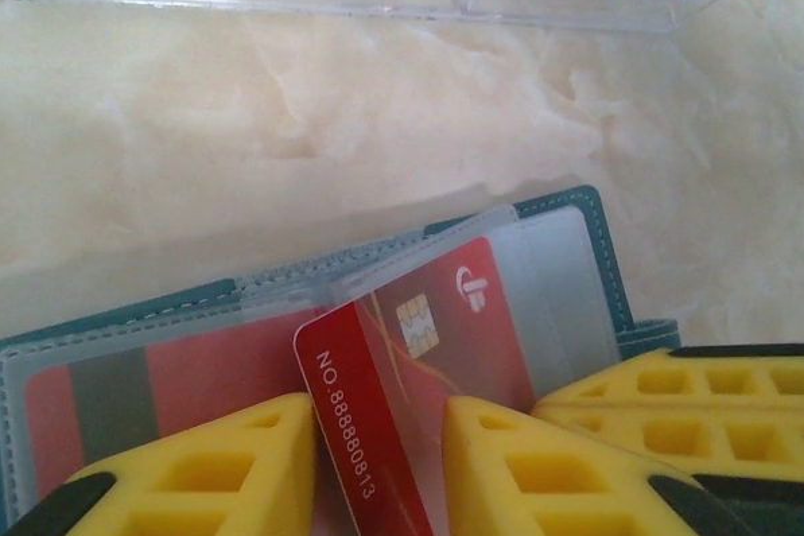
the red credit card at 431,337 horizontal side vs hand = right
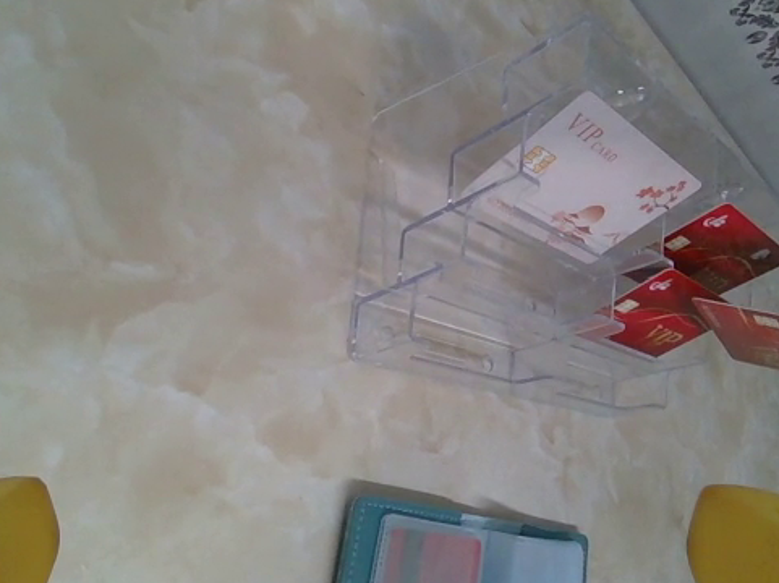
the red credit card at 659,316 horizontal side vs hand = right
